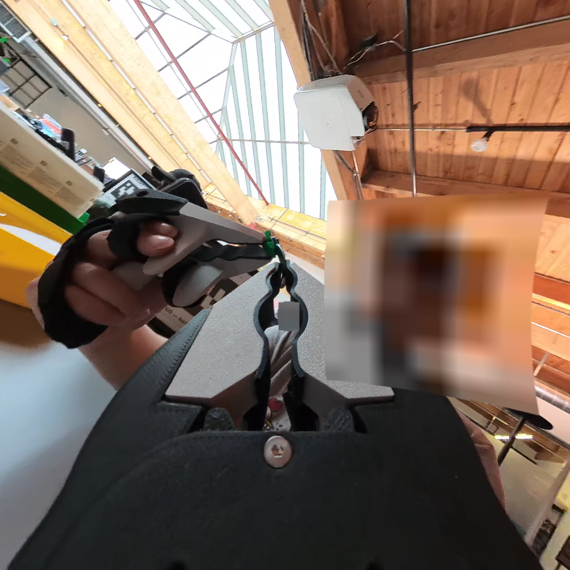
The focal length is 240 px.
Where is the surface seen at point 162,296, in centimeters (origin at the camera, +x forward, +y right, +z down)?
(20.7, -10.6, 1.0)

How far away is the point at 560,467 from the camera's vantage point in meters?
4.13

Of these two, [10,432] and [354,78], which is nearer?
[10,432]

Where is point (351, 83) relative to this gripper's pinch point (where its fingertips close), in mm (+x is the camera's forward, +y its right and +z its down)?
(1629, 493, -1486)

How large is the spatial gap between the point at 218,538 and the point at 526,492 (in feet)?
22.09

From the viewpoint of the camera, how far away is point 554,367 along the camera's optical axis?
3.87 m

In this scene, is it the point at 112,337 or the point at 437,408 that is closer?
the point at 437,408

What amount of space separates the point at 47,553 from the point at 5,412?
335 mm

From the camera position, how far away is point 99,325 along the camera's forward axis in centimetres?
16.9

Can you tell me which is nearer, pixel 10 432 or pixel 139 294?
pixel 139 294

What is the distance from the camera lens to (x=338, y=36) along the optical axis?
223.9 cm

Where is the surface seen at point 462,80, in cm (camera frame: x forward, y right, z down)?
(200.5, 149.2, -171.1)

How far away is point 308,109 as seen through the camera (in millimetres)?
2139

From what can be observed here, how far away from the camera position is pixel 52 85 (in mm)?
4967

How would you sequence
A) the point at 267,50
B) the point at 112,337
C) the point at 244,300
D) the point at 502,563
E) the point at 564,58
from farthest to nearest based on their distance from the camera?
1. the point at 267,50
2. the point at 564,58
3. the point at 112,337
4. the point at 244,300
5. the point at 502,563

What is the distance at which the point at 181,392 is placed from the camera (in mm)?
66

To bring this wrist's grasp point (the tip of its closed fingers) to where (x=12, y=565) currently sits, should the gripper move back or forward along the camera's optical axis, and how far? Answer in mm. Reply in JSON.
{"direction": "back", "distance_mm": 112}

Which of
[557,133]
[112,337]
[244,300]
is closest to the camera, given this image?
[244,300]

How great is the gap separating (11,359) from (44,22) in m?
7.71

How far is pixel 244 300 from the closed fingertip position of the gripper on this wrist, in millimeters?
59

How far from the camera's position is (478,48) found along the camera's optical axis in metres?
1.68

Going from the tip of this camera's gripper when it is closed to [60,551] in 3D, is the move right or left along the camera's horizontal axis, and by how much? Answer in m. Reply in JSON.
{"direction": "left", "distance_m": 0.036}

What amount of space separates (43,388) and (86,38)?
7.42m

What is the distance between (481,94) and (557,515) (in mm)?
6051

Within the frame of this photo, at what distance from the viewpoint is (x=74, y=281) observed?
0.523 feet

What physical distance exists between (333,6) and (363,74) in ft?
1.91

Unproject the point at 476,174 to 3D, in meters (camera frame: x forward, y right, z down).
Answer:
(2.522, 2.021, -1.166)
